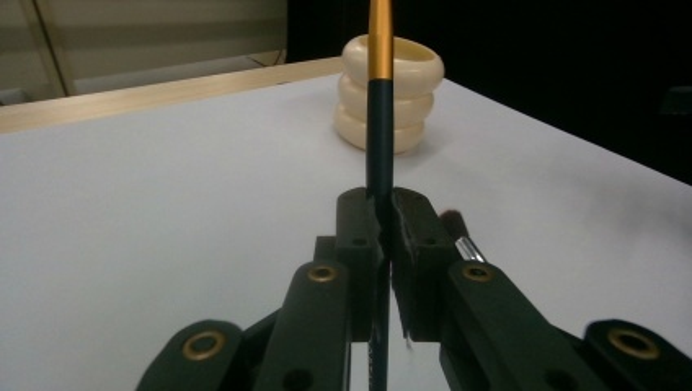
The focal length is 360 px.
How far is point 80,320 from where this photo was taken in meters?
0.19

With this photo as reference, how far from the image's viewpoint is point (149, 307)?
0.660ft

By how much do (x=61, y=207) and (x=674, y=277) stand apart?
19.38 inches

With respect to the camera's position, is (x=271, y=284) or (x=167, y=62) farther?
(x=167, y=62)

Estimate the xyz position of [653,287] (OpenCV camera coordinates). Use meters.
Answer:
(0.254, 0.076, 0.290)

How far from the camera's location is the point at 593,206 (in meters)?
0.37

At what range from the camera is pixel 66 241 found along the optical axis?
225mm

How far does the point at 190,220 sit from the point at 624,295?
13.37 inches

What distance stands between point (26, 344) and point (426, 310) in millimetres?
208

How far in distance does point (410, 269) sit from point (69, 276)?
0.22 m

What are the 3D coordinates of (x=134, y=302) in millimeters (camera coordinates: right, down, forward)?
(-121, 61, 202)

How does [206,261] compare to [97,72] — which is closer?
[206,261]

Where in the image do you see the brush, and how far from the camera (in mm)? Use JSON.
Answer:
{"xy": [377, 105], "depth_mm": 87}

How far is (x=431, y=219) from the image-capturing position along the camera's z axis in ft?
0.28

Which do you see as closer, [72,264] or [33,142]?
[72,264]

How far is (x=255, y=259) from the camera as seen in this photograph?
0.24 meters

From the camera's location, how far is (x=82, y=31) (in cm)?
119.2

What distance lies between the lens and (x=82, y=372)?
6.69 inches
